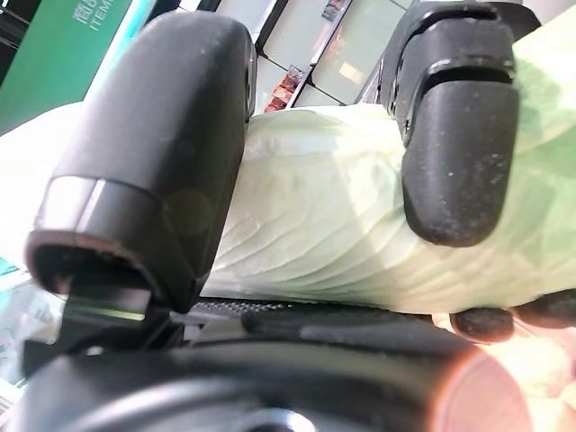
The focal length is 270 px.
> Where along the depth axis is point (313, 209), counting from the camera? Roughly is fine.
approximately 84 mm
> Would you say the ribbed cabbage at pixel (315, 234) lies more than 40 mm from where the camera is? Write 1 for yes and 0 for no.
1
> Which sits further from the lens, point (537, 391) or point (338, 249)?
point (537, 391)
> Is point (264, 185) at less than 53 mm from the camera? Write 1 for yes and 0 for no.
0
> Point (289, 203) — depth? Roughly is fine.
approximately 84 mm
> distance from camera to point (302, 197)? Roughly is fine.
approximately 84 mm
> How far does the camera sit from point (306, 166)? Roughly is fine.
approximately 85 mm
